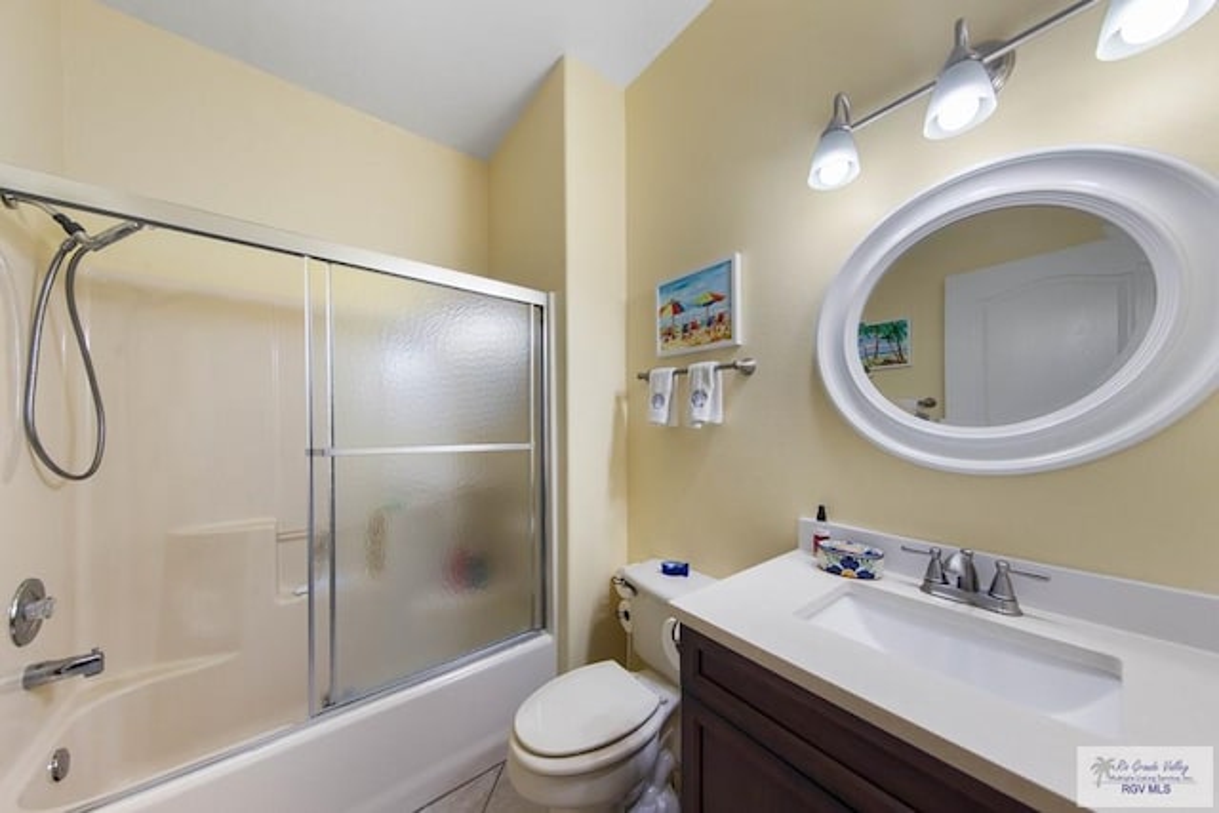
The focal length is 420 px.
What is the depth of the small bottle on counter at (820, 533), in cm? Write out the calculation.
Edge pixels: (823, 504), (816, 555)
True span ≈ 14.3 cm
Apparent span = √((823 − 816)² + (555 − 504)²) = 51 px
Distance from the camera = focal length × true span ÷ apparent span = 420 × 14.3 ÷ 51 = 117.8 cm
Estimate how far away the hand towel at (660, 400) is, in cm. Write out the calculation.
Edge pixels: (662, 367), (662, 426)
True span ≈ 21.9 cm
Apparent span = 426 − 367 = 59 px
Distance from the camera = focal length × true span ÷ apparent span = 420 × 21.9 ÷ 59 = 155.9 cm
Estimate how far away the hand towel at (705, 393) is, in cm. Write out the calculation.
Edge pixels: (705, 361), (706, 425)
True span ≈ 21.4 cm
Apparent span = √((706 − 705)² + (425 − 361)²) = 64 px
Distance from the camera = focal length × true span ÷ apparent span = 420 × 21.4 ÷ 64 = 140.4 cm
